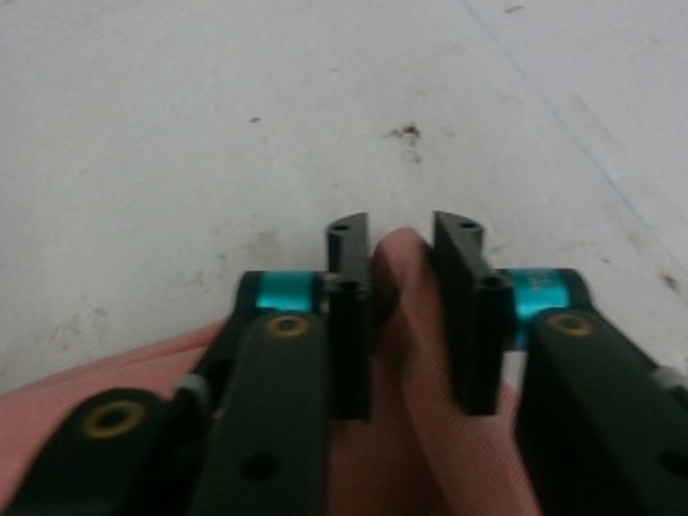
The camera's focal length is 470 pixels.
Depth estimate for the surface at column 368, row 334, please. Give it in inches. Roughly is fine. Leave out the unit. 3
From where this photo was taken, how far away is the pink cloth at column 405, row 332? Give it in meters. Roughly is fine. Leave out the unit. 0.09
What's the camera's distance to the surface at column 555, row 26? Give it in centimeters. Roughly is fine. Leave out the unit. 14
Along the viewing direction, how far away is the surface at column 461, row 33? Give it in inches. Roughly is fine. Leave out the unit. 6
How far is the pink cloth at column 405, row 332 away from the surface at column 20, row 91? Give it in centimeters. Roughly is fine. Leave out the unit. 14
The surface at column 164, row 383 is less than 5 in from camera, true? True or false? true
